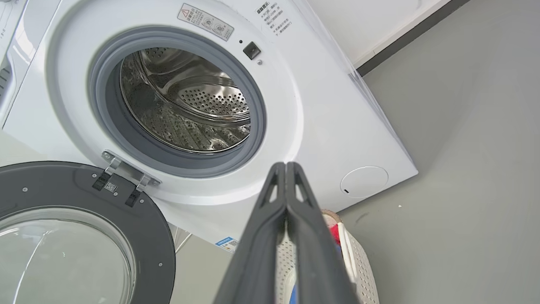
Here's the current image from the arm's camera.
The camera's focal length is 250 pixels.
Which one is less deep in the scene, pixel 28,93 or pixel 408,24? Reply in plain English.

Pixel 28,93 is closer to the camera.

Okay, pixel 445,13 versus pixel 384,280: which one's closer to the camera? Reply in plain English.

Pixel 384,280 is in front.

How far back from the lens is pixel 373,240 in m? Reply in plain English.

Pixel 373,240 sits about 0.588 metres away.

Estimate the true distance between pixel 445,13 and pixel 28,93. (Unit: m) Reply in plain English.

1.212 metres

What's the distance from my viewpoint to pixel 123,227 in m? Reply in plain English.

0.546 metres from the camera.

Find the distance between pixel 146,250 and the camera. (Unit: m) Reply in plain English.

Estimated at 0.568 metres.

